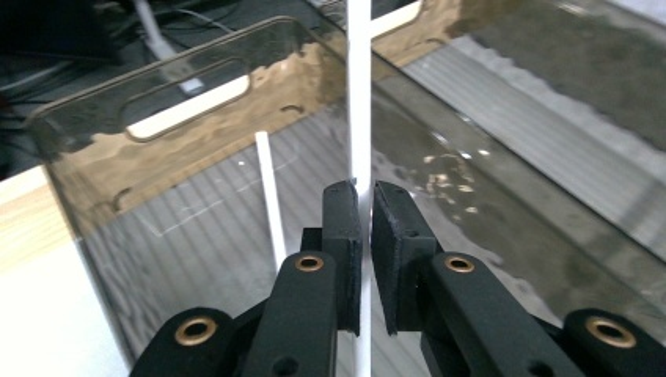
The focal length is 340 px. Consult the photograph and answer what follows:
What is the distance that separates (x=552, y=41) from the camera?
0.885ft

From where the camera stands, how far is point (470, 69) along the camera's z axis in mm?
315

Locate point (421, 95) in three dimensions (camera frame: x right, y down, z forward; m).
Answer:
(0.048, -0.051, 0.186)

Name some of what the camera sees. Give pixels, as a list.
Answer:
- white chopstick [358,95]

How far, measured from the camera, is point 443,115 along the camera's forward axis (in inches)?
7.13

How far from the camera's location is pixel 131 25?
56.68 inches

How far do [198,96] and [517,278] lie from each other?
8.27 inches

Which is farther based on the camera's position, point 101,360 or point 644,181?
point 644,181

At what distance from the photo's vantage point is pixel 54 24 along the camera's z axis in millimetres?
1083

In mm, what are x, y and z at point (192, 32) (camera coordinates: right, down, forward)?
(-604, -671, 1452)

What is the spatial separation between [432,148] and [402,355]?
0.110 meters

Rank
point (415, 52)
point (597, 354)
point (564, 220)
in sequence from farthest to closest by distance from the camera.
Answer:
point (415, 52) > point (564, 220) > point (597, 354)

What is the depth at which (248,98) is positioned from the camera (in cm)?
24.0

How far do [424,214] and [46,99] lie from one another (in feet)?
4.961

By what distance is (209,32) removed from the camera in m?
1.457

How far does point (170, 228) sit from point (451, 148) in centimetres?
17.5

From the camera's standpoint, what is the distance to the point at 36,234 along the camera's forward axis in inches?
8.62

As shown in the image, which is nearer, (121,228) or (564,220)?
(564,220)
